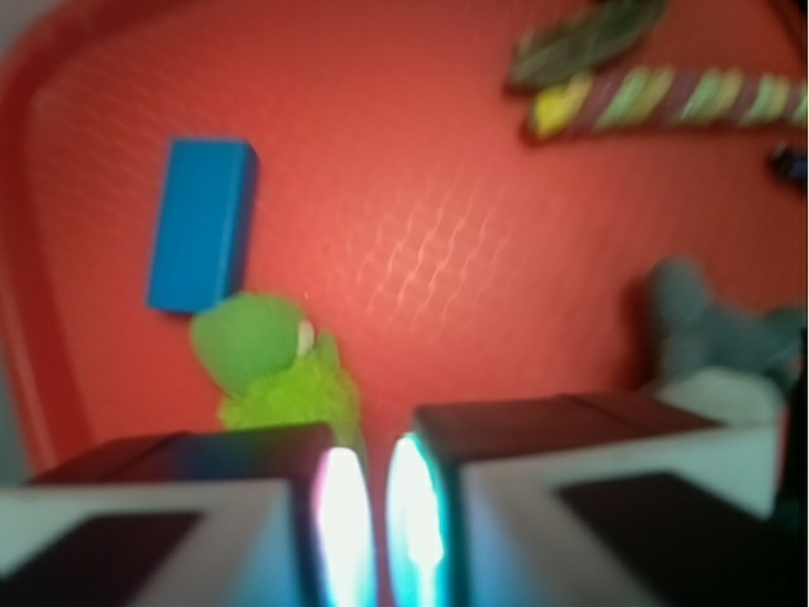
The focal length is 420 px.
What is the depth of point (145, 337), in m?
0.15
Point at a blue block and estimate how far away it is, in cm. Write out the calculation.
Location: (200, 247)
Edges: (191, 313), (215, 141)
Apparent size = √((215 - 191)² + (313 - 141)²) = 174 px
Physical size ≈ 6.1 cm
Depth = focal length × physical size / apparent size = 420 × 6.1 / 174 = 14.7 cm
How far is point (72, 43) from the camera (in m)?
0.16
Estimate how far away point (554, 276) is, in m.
0.15
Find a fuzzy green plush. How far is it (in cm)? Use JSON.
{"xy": [279, 373], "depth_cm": 12.2}
